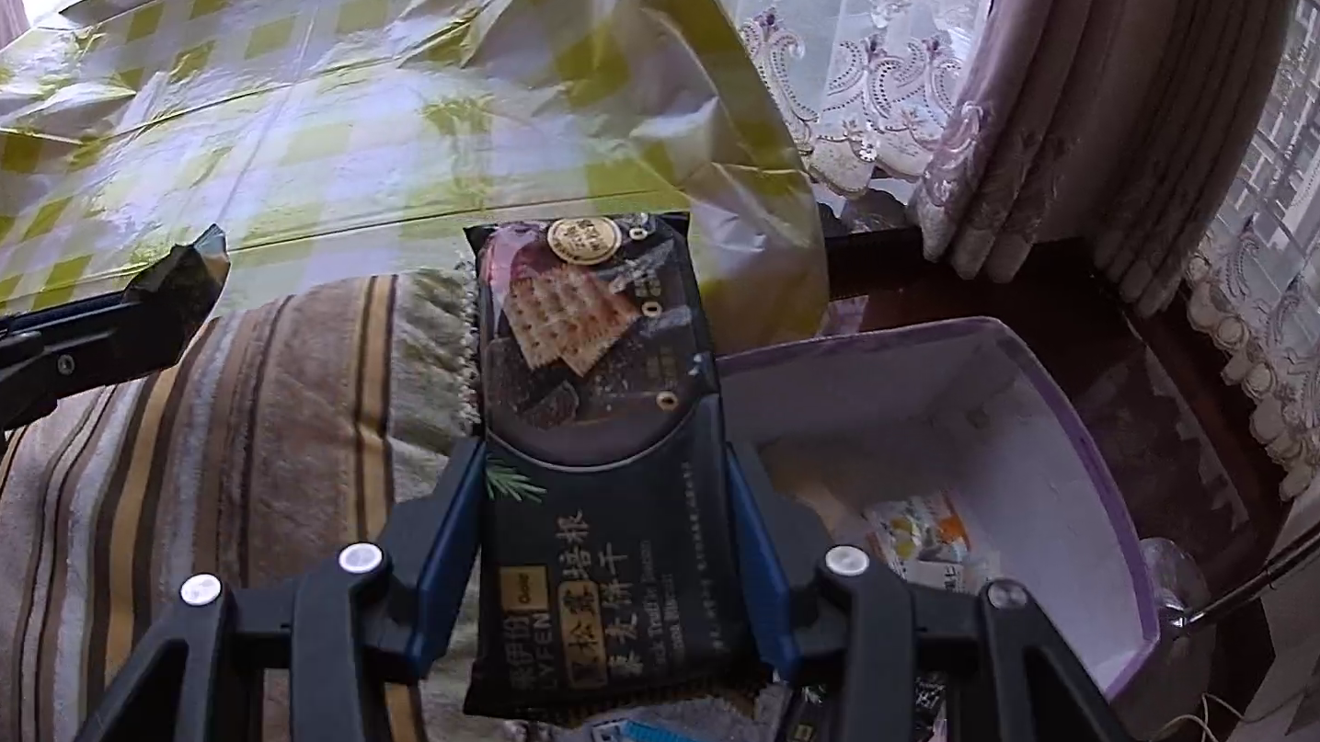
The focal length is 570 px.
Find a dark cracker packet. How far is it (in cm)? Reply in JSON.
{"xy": [599, 434], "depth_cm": 11.7}
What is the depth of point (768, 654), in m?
0.072
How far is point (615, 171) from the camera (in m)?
0.346
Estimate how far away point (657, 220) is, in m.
0.154
